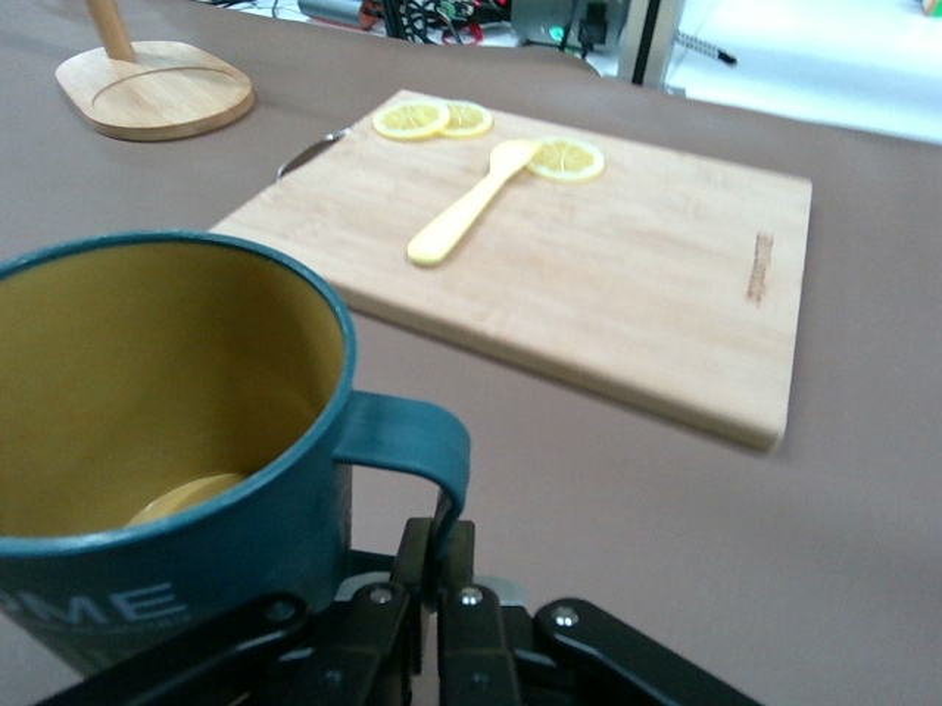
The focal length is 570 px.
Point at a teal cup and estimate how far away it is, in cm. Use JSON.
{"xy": [174, 361], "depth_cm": 14.4}
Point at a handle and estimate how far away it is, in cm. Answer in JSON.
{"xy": [439, 236], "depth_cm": 33.1}
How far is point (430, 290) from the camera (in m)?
0.308
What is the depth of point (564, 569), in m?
0.220
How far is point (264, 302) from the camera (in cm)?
13.4
